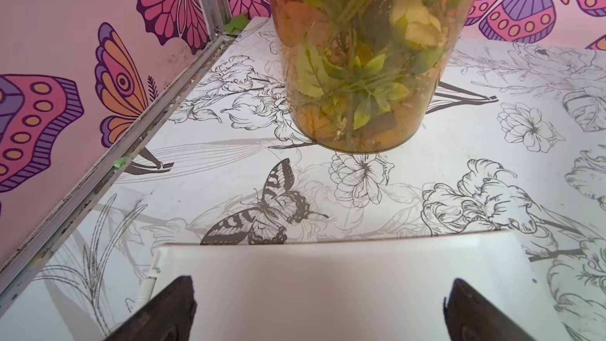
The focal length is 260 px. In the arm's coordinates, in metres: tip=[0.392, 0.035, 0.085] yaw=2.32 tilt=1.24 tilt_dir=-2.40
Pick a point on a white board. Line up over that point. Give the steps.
White board: pixel (308, 311)
Going straight down, the gripper lands at: (321, 336)
Offset right in the image ≈ -0.008 m
Offset up in the image ≈ 0.012 m
Image right, in the arm's axes = (cos(yaw), sin(yaw)) = (cos(2.32), sin(2.32)) = (-0.681, 0.732)
Image up, in the arm's axes = (-sin(yaw), cos(yaw)) = (-0.732, -0.681)
Move = offset right × image right + offset up × image up = -0.008 × (-0.681, 0.732) + 0.012 × (-0.732, -0.681) = (-0.003, -0.014) m
Target = tip + move = (0.392, 0.035) + (-0.003, -0.014) = (0.389, 0.021) m
Distance to move = √((-0.003)² + (-0.014)²) = 0.014 m
Lined up to begin with (within 0.02 m)? 0.014 < 0.02, so yes
